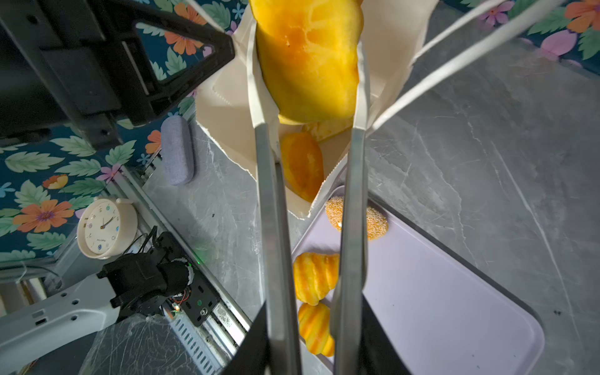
- How long would a straight line from the small striped croissant at x=315, y=267 to the lilac tray at x=457, y=327 be?
- The distance is about 244 mm.
- What would you say the width of the clock is?
- Maybe 137 mm.
- I'm trying to tell which is farther from the camera, the small striped croissant at x=315, y=267 or the clock.
- The clock is farther.
